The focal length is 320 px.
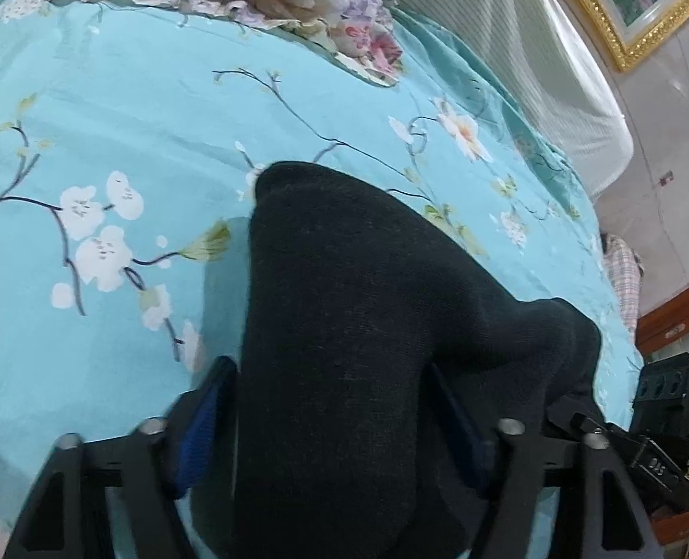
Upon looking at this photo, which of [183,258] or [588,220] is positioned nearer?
[183,258]

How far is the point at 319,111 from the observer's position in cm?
22.7

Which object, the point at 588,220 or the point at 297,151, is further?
the point at 588,220

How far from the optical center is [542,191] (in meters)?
0.494

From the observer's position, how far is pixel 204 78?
6.85 inches

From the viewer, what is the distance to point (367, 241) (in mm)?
104

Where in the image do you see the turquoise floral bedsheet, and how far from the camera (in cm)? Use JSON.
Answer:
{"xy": [78, 136], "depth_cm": 10.9}

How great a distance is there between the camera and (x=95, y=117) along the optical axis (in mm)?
118

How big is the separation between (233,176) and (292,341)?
0.107m

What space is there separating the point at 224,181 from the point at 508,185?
403mm

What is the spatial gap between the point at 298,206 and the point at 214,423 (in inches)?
2.91

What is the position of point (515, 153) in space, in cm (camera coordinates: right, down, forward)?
(32.5, -23.5, 51.4)

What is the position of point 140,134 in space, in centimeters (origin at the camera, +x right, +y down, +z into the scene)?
(-10.6, -7.6, 13.2)

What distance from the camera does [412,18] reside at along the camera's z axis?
0.367 meters

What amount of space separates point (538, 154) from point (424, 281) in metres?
0.613

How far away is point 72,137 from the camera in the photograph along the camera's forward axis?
0.350 ft

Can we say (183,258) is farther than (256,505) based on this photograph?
Yes

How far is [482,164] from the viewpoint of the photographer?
39.2 centimetres

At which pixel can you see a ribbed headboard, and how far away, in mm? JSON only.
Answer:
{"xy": [521, 58], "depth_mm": 432}
